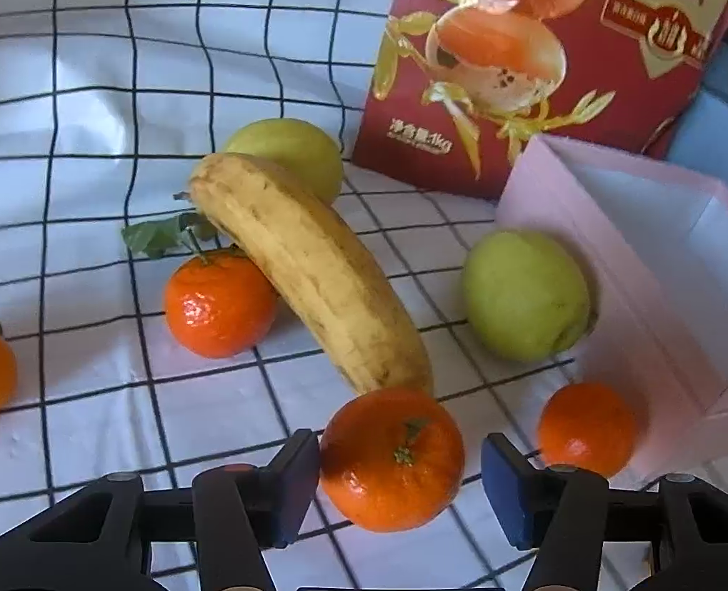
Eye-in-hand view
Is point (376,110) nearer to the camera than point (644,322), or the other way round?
point (644,322)
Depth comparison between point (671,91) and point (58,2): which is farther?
point (671,91)
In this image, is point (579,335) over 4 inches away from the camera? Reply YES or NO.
YES
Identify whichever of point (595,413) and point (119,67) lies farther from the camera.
point (119,67)
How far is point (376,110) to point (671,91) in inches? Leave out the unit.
8.3
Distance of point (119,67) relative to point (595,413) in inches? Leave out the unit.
11.3
